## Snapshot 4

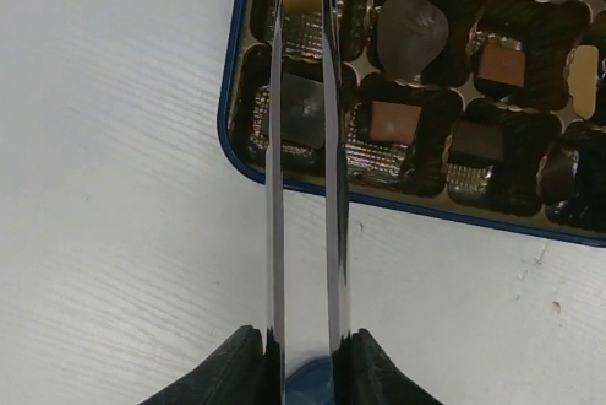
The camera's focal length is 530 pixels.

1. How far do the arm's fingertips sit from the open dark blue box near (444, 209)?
90 millimeters
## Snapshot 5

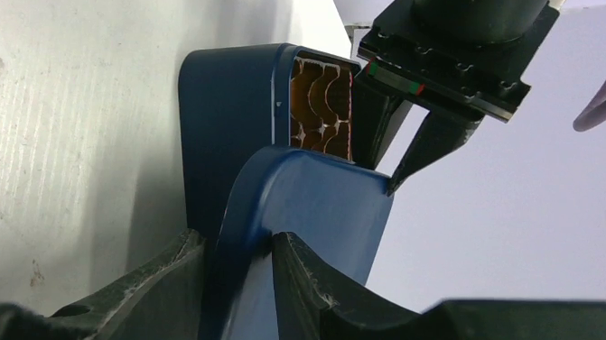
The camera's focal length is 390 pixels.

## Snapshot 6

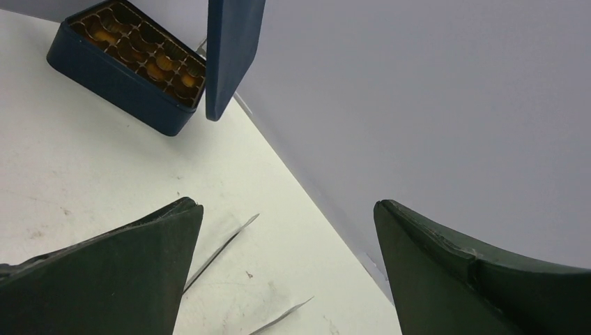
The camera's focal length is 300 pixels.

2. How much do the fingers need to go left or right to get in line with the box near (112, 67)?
Left: 223 millimeters
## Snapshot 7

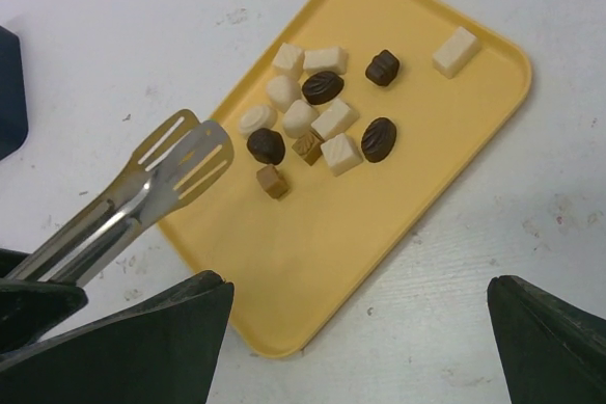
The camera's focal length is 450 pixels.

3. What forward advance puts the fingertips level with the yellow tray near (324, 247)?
137 millimeters
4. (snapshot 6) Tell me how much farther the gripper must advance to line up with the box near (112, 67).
256 millimeters
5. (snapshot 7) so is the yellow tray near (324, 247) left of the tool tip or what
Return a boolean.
True
